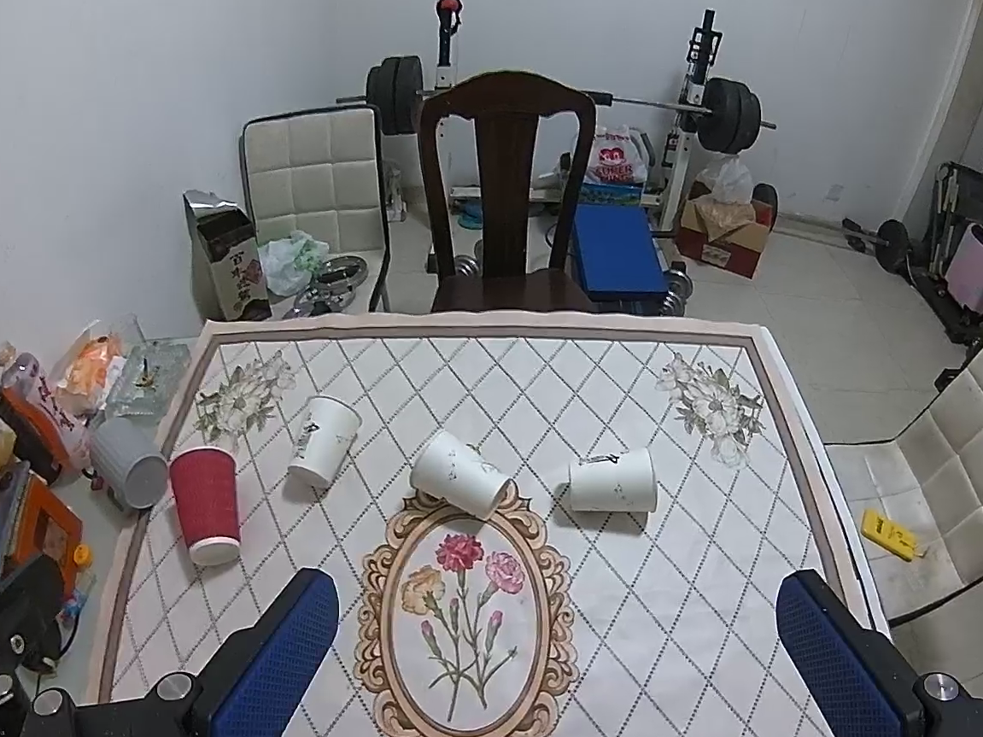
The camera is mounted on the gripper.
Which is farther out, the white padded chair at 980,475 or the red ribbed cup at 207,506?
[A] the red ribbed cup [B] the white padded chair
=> [B] the white padded chair
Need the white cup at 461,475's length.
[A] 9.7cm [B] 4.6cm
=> [A] 9.7cm
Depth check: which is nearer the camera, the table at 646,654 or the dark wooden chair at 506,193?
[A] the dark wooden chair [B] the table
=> [B] the table
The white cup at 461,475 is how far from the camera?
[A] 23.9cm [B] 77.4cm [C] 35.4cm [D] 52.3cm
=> [D] 52.3cm
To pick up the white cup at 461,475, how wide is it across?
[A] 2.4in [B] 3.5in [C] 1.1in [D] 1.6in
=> [A] 2.4in
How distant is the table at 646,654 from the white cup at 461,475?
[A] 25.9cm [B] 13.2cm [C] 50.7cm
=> [A] 25.9cm
